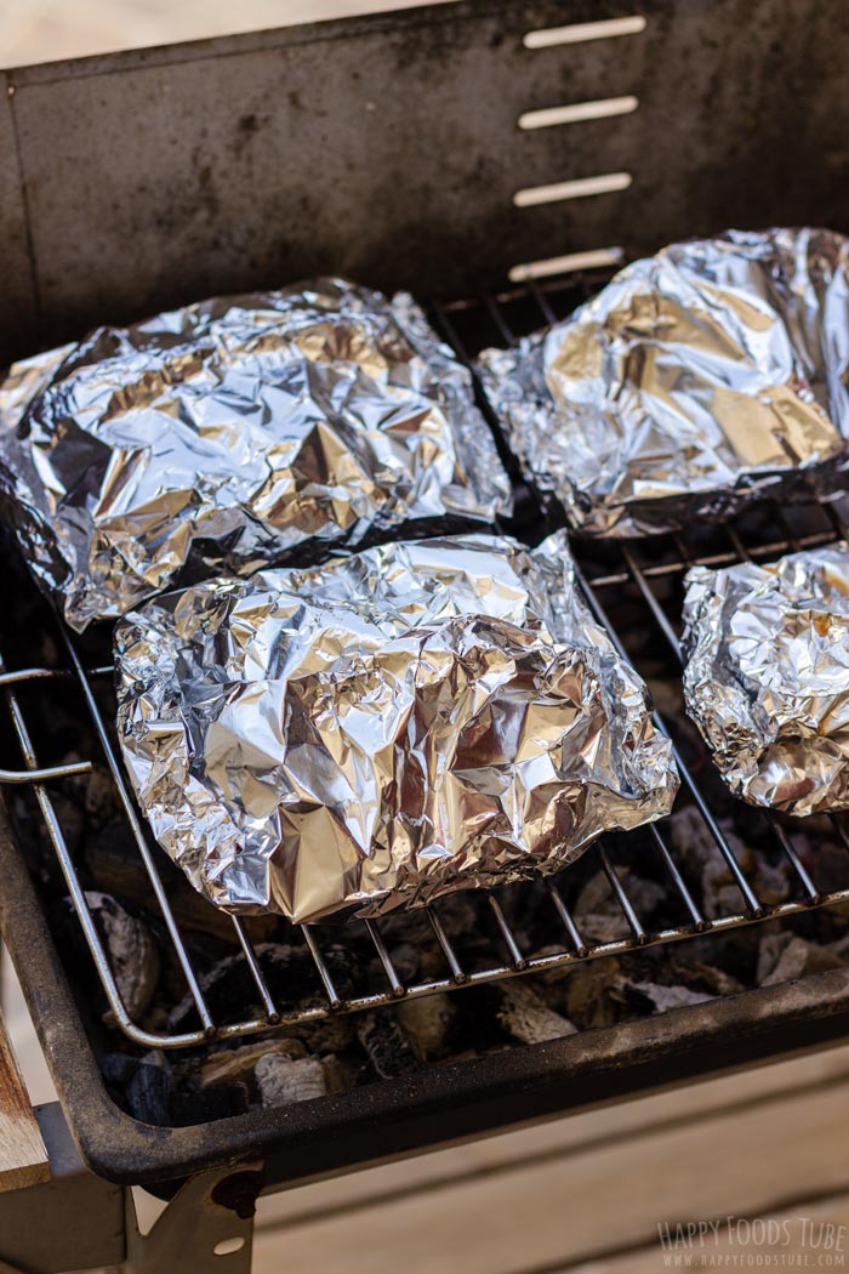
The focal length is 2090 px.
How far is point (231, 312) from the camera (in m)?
0.83
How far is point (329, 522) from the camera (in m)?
0.77
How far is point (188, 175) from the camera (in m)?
0.84
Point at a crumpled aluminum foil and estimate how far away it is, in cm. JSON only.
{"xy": [383, 728], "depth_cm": 69.2}
